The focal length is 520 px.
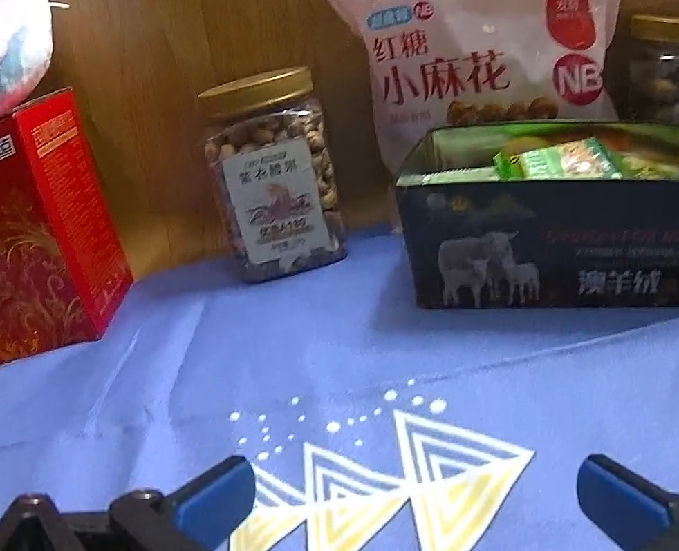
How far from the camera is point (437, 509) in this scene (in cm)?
19.2

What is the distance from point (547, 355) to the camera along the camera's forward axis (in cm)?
25.1

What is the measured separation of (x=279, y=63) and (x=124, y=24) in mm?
154

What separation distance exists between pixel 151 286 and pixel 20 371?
0.143 m

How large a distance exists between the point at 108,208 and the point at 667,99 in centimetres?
52.5

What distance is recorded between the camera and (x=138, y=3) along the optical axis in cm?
39.4

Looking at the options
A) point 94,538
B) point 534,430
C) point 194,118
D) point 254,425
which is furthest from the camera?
point 194,118

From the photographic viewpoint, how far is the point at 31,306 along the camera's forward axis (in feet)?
1.245

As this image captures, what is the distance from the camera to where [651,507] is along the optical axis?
8.4cm

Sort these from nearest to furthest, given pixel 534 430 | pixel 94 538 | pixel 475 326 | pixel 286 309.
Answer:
pixel 94 538
pixel 534 430
pixel 475 326
pixel 286 309

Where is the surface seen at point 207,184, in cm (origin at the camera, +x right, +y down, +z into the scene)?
(-12.8, -8.9, 47.8)

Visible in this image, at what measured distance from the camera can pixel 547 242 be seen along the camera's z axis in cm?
27.6

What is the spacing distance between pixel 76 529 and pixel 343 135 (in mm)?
421

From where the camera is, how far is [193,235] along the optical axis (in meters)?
0.499

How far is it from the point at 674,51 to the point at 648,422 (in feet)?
1.063

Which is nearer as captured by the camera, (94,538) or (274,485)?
(94,538)

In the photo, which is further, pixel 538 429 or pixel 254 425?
pixel 254 425

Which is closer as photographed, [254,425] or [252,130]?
[254,425]

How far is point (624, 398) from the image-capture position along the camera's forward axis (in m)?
0.213

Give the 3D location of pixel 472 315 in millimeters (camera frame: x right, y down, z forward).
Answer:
(82, 24, 309)

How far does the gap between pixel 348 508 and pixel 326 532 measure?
0.014 meters

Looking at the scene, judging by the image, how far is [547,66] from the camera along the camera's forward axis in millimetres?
356

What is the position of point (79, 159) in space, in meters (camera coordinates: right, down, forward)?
(-0.228, -0.105, 0.401)
